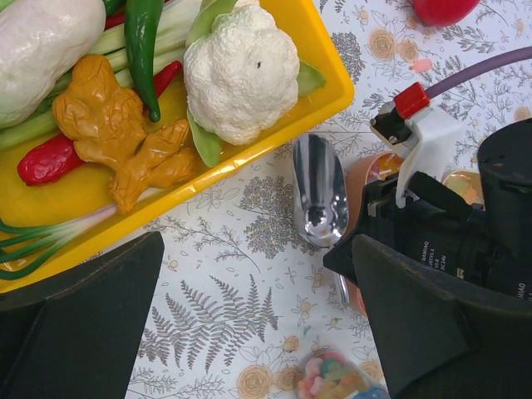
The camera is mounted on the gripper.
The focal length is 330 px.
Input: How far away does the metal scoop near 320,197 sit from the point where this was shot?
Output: Somewhere near 31.7 cm.
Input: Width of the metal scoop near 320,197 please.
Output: My estimate is 5.1 cm.
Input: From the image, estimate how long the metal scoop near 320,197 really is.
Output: About 11.2 cm.
